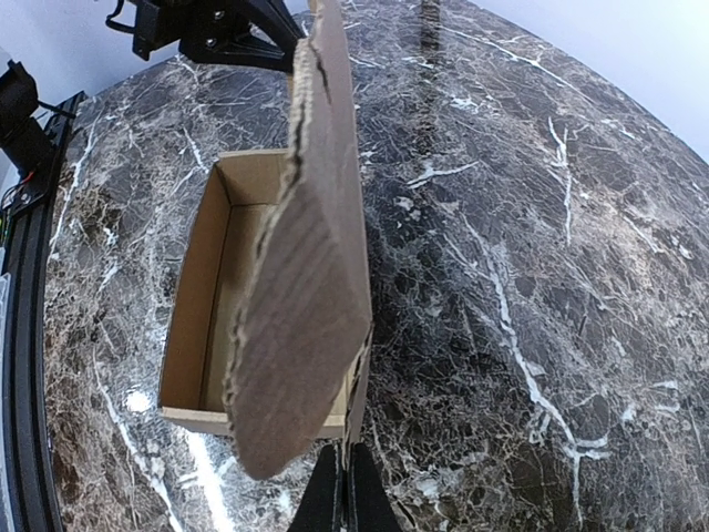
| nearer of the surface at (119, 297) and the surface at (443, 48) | surface at (119, 297) |
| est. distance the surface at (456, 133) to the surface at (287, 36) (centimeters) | 19.7 |
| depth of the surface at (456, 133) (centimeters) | 33.2 |
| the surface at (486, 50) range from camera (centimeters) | 42.8 |
